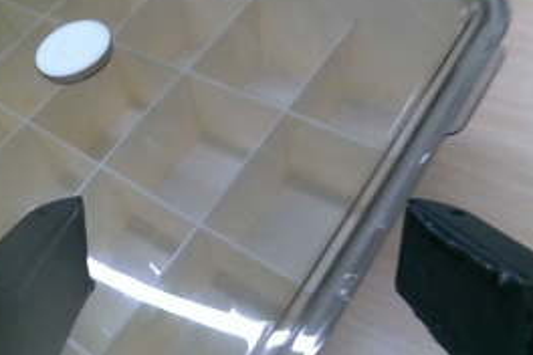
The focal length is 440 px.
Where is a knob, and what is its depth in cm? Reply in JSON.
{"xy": [71, 49], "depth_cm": 19.1}
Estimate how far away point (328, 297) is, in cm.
11.4
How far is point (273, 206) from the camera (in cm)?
22.0
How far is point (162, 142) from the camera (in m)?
0.224
